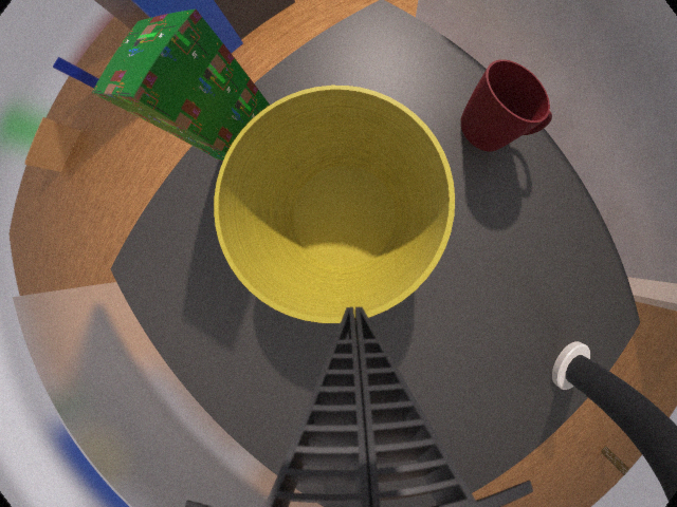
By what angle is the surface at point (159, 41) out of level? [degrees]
0°.
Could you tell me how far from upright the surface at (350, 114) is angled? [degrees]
8°.
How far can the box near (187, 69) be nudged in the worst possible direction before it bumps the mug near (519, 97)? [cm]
26 cm.
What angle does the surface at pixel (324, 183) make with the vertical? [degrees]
90°.
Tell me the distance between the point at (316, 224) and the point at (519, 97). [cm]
34 cm.
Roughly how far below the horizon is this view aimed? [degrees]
83°.
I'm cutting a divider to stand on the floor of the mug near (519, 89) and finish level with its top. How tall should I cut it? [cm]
12 cm.
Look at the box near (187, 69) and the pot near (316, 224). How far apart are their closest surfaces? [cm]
3 cm.
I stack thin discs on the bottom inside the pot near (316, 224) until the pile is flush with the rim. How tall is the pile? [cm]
14 cm.
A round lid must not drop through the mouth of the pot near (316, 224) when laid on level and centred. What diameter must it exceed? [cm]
20 cm.
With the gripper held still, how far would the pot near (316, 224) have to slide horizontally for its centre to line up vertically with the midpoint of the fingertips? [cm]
9 cm.
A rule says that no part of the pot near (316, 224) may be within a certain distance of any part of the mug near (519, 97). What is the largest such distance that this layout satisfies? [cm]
11 cm.
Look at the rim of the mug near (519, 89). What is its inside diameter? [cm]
8 cm.
